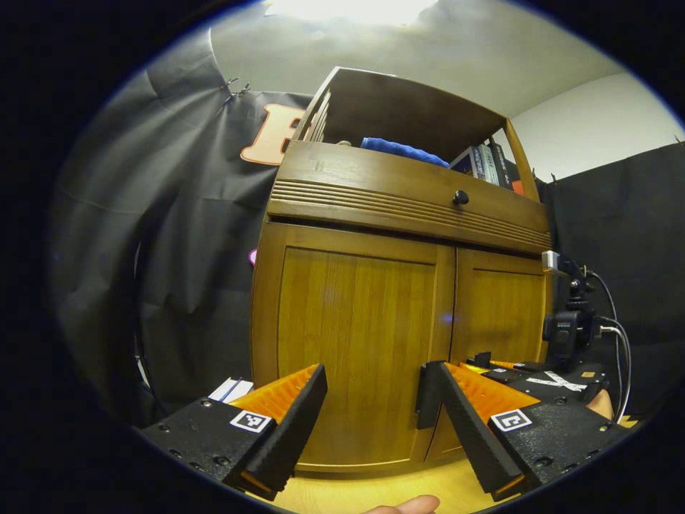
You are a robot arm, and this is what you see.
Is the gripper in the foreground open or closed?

The gripper is open.

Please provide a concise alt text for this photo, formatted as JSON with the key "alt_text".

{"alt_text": "Wide-angle view of a gripper with black and orange fingers in front of a wooden cabinet, with black sheeting on both sides."}

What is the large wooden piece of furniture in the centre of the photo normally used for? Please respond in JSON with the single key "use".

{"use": "storing household items"}

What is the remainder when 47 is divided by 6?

The remainder is 5.

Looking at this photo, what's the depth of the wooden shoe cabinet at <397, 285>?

11.3 inches.

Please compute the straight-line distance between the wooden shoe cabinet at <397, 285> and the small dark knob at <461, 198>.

7.1 inches.

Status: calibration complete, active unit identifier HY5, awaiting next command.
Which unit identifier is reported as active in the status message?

The active unit identifier is HY5.

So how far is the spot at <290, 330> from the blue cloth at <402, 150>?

14.4 inches.

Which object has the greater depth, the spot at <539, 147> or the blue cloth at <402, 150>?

The spot at <539, 147>.

